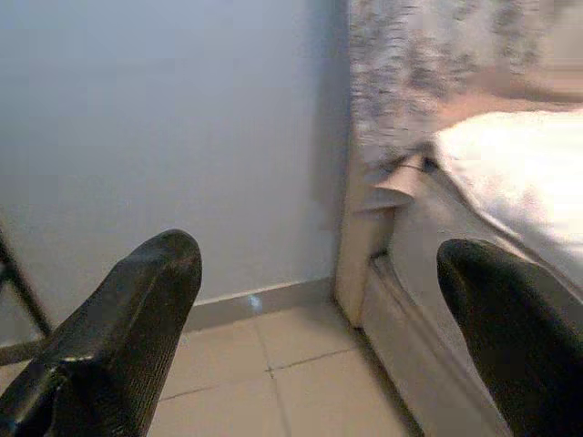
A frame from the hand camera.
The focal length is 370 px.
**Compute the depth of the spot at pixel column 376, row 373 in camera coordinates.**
868 mm

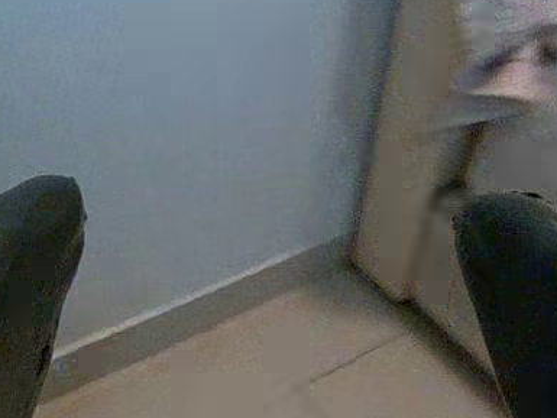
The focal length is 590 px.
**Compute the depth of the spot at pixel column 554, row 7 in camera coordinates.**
687 mm

